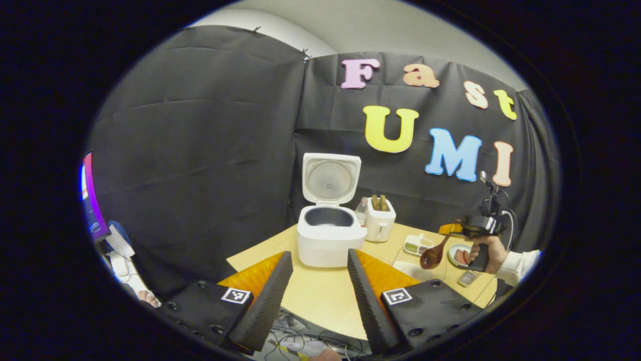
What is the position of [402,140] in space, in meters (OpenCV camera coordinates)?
(0.536, -0.321, 0.914)

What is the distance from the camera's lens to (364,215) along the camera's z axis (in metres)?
0.79

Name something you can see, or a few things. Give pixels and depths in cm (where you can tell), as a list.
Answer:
- spoon [431, 257]
- clear rice container [413, 268]
- white rice cooker [331, 238]: 49.7 cm

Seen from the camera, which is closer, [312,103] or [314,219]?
[314,219]

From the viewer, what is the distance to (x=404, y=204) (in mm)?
1000

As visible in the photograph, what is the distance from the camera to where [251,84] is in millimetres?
798

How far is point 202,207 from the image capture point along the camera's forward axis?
74.3 centimetres

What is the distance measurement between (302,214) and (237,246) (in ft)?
2.39

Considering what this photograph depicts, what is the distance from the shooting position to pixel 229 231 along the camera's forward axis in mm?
940

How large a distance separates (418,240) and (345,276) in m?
0.50

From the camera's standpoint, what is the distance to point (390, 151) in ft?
3.21

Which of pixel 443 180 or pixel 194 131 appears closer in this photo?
pixel 194 131

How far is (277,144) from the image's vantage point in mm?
1180

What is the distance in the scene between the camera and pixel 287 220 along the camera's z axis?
154.8 centimetres

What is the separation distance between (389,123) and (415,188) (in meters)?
0.52

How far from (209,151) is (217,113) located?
9.96 inches

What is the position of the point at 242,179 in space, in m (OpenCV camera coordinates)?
(-0.522, -0.031, 0.982)

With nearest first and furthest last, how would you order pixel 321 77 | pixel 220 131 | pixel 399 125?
pixel 220 131
pixel 399 125
pixel 321 77
